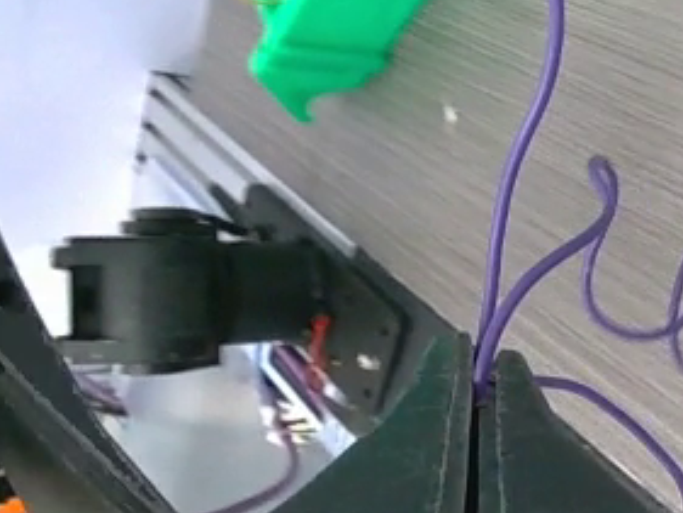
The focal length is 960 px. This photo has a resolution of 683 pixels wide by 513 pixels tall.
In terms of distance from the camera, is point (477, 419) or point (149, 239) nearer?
point (477, 419)

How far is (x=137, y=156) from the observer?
86.2 cm

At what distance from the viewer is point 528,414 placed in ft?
0.35

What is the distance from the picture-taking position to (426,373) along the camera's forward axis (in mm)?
127

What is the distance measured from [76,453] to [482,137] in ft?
1.00

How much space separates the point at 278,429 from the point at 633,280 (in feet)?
1.05

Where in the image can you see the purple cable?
[482, 370]

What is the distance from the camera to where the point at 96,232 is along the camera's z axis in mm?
876

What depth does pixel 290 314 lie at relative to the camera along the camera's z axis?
57.1 centimetres

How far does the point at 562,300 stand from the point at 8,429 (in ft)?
0.87

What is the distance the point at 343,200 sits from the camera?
587 millimetres

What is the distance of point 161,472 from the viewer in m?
0.83

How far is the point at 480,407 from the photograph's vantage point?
4.43 inches

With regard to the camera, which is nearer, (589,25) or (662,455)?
(662,455)

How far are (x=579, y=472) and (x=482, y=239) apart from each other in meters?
0.39

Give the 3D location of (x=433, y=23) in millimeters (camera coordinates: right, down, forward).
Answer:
(50, -125, 508)

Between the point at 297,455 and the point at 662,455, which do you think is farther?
the point at 297,455

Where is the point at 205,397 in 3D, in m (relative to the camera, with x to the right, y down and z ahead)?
(-0.101, 0.107, 0.751)
